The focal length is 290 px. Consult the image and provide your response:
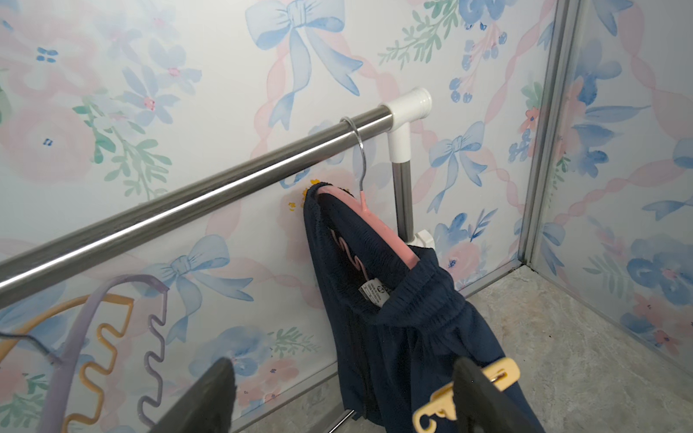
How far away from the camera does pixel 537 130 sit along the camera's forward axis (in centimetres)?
67.2

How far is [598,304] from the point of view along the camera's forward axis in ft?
2.363

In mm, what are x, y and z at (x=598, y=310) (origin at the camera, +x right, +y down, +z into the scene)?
(628, 216, 721)

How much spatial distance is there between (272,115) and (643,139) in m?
0.666

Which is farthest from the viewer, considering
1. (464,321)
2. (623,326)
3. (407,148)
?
(623,326)

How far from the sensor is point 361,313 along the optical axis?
30.4 centimetres

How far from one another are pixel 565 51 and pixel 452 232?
1.377 ft

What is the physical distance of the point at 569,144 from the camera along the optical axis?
2.116ft

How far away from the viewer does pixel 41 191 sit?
14.14 inches

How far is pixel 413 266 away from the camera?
0.788 feet

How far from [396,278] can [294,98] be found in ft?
0.993

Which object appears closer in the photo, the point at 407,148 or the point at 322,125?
the point at 407,148

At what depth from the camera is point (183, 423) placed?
0.069 meters

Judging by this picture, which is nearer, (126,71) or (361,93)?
(126,71)

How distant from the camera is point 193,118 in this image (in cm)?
39.4

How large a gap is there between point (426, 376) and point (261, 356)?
456mm

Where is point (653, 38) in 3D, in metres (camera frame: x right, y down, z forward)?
(0.510, -0.278, 0.465)

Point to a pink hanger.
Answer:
[384,232]
